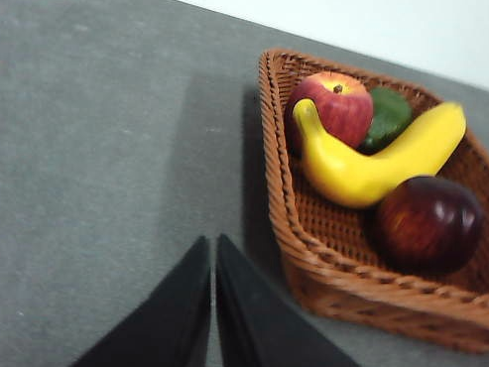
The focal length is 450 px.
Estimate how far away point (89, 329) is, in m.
0.220
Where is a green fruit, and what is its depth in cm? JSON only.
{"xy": [390, 115], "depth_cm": 39.4}
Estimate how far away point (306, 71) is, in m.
0.443
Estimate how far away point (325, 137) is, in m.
0.310
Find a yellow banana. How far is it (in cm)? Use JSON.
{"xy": [376, 166], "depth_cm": 32.3}
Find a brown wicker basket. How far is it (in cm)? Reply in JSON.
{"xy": [286, 230], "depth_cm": 22.6}
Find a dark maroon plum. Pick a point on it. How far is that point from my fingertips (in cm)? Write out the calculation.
Where the fingertips would meet: pixel (217, 248), depth ≈ 12.3 cm
Dark maroon plum: pixel (427, 222), depth ≈ 27.5 cm
Forward = object depth - fingertip depth = 27.5 - 12.3 = 15.2 cm
Right of the fingertips ≈ 12.9 cm
Down from the fingertips ≈ 2.1 cm
Straight-line distance = sqrt(forward^2 + right^2 + down^2) = sqrt(15.2^2 + 12.9^2 + 2.1^2) = 20.0 cm
